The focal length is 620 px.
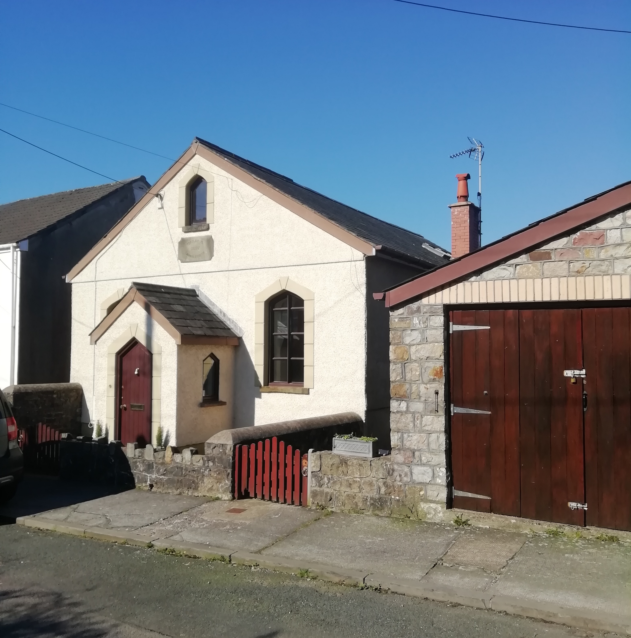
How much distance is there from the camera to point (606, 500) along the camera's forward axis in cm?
681

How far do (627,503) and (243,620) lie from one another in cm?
430

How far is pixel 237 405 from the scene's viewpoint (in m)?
12.8

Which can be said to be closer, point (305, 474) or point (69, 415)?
point (305, 474)

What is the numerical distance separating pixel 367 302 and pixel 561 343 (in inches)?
187

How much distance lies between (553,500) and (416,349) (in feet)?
7.74

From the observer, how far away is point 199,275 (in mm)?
13594

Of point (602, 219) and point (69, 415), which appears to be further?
point (69, 415)

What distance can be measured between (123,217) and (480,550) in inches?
443

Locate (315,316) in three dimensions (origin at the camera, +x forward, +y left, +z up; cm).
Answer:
(1198, 0, 5)

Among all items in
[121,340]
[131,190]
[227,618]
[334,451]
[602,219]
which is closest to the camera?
[227,618]

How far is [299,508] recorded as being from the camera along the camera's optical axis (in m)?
8.37

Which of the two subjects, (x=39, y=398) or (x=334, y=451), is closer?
(x=334, y=451)

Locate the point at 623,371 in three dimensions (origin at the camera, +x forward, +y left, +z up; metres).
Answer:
(6.78, -3.36, -0.57)

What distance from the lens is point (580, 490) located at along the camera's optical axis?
22.7 ft

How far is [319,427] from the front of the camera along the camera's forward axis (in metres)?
10.4

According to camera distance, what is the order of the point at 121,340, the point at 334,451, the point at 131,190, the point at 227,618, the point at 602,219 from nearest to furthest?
the point at 227,618
the point at 602,219
the point at 334,451
the point at 121,340
the point at 131,190

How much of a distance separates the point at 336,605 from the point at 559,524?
10.0 feet

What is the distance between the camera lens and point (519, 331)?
24.2 feet

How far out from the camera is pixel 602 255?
6.81 meters

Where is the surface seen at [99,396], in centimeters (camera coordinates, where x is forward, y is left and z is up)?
(1253, 435, -157)

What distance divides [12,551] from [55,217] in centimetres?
1222

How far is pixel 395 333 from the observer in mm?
8031
